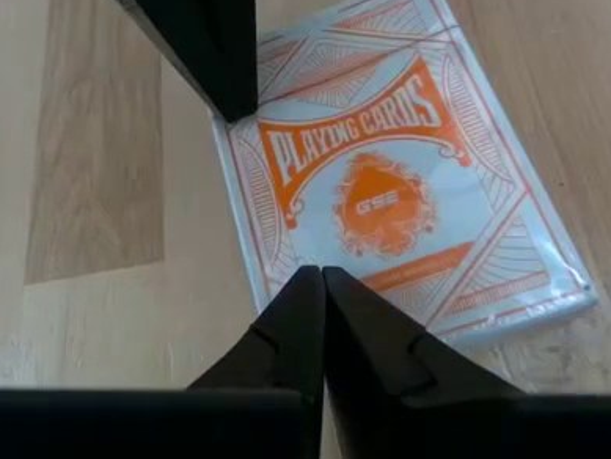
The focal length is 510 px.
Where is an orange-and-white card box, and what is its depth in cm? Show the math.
Position in the image: (385, 184)
Edges: (243, 253), (513, 132)
Size in the image = √((513 - 243)² + (253 - 132)²) = 296 px
Physical size ≈ 6.7 cm
Distance = focal length · physical size / size in the image = 510 · 6.7 / 296 = 11.5 cm
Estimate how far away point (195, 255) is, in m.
0.123
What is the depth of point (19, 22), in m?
0.171
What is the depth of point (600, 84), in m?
0.117
